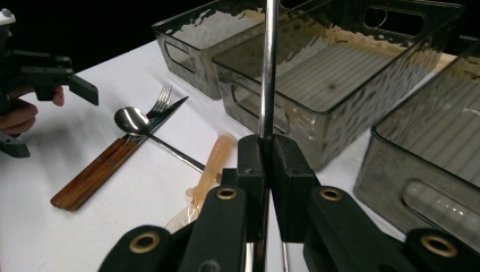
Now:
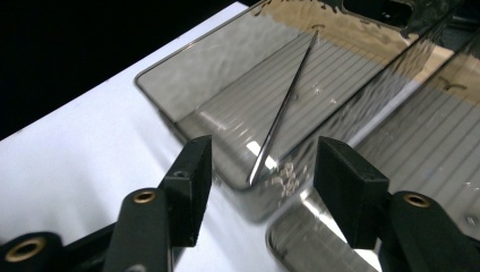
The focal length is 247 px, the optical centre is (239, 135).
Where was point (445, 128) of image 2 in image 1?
[330, 57]
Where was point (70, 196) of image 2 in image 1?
[103, 101]
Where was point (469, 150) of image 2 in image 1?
[340, 63]
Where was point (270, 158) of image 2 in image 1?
hidden
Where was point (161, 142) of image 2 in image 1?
[163, 75]
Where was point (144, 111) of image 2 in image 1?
[153, 63]
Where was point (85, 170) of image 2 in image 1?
[113, 90]
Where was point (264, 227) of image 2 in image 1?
[221, 100]
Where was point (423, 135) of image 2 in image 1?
[318, 60]
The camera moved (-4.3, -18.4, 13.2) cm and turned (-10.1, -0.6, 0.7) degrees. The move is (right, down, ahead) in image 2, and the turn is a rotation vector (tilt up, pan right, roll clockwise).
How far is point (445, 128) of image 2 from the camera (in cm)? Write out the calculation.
Match in image 1: (330, 57)
Lens distortion: small
Without the rotation = (330, 57) rotated by (10.1, 0.6, -0.7) degrees = (339, 4)
Parallax in y = 4 - 128 = -124 px
Pixels from centre = 4 - 135 = -131 px
Depth = (focal length * move down - pixels from centre * move ahead) / parallax = (247 * (-18.4) - (-131) * 13.2) / (-124) = (-4544.8 - (-1729.2)) / (-124) = -2815.6 / (-124) = 22.7 cm
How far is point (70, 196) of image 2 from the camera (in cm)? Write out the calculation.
Match in image 1: (103, 101)
Lens distortion: small
Without the rotation = (103, 101) rotated by (10.1, 0.6, -0.7) degrees = (100, 57)
Parallax in y = 57 - 196 = -139 px
Pixels from centre = 57 - 135 = -78 px
Depth = (focal length * move down - pixels from centre * move ahead) / parallax = (247 * (-18.4) - (-78) * 13.2) / (-139) = (-4544.8 - (-1029.6)) / (-139) = -3515.2 / (-139) = 25.3 cm
